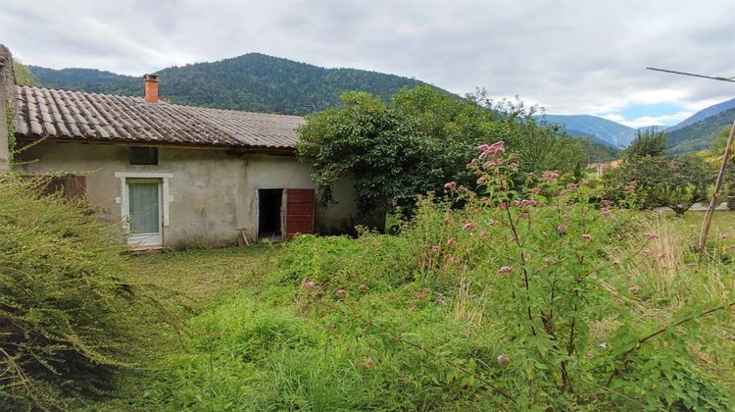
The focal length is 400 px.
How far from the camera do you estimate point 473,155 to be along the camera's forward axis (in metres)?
9.37

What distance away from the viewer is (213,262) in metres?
8.38

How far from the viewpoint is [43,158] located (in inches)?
313

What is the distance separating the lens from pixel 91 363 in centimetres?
262

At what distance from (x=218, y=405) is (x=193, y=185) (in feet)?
26.1

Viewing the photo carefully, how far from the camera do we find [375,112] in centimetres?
1007

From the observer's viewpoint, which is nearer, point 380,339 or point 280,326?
point 380,339

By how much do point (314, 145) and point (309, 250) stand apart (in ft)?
13.3

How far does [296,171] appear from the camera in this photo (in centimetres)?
1096

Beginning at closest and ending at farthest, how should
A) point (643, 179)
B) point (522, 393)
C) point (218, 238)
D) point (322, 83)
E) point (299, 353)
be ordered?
point (522, 393) → point (299, 353) → point (218, 238) → point (643, 179) → point (322, 83)

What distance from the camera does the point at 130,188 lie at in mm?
8953

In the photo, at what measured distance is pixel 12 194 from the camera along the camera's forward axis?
9.81 ft

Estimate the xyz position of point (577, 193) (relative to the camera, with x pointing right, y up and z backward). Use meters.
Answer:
(1.30, 0.08, -2.46)

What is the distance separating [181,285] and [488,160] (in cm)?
583

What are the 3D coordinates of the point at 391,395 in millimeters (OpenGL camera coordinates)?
(156, -1230, -2590)

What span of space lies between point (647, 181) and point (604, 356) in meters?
17.0

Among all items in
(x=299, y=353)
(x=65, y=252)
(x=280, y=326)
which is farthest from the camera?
(x=280, y=326)

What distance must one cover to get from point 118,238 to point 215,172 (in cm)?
636

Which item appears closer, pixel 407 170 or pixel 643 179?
pixel 407 170

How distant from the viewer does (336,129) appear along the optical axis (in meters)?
9.80

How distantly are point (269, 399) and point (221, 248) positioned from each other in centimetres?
775

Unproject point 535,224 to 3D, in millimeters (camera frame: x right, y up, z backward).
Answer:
(996, -107, -2367)

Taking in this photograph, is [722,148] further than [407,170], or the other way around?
[722,148]
